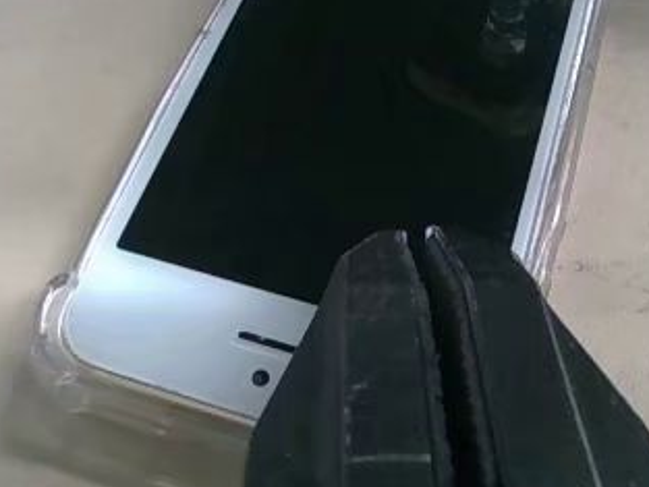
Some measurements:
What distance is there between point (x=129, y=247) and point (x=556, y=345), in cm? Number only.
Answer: 6.2
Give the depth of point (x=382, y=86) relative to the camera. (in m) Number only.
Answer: 0.124
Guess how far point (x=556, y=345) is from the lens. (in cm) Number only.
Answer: 7.0
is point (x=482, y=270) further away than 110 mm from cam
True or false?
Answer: false
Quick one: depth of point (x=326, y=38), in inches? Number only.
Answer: 5.1
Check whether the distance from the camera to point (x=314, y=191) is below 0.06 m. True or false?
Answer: false
